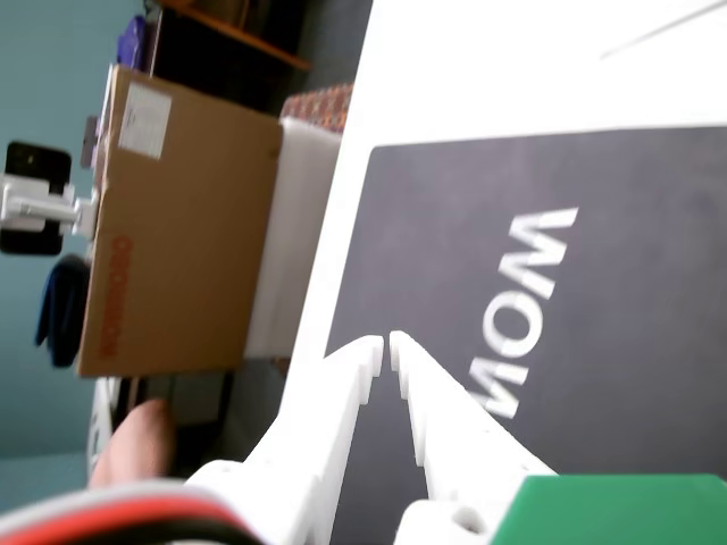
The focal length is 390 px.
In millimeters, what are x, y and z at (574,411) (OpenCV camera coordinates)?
(115, 73, 214)

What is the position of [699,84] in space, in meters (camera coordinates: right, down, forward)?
(0.157, -0.090, 0.179)

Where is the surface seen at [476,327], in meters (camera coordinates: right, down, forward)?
(0.079, 0.034, 0.271)

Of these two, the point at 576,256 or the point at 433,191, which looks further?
the point at 433,191

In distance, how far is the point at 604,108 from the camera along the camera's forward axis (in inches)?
8.42

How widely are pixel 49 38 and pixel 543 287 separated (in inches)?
131.34

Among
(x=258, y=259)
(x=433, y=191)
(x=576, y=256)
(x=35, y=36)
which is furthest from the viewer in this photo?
(x=35, y=36)

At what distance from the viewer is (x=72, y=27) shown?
2446 millimetres

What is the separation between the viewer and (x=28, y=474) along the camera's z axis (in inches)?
117.09

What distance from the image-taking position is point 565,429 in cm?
21.8

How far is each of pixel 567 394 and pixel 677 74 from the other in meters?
0.170

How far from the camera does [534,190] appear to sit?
0.244m

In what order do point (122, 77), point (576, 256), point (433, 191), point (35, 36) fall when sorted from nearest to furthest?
point (576, 256)
point (433, 191)
point (122, 77)
point (35, 36)

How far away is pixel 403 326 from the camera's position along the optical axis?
1.081ft

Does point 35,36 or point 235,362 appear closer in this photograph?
point 235,362

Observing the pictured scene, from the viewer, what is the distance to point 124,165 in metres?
0.595

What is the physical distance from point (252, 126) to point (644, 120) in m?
0.625

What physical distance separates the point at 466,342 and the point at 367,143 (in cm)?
23.0

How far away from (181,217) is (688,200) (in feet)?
2.181

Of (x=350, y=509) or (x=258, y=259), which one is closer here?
(x=350, y=509)

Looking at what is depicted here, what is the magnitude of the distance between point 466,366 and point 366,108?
0.280 m

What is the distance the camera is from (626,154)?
8.00 inches

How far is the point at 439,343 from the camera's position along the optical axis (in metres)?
0.298
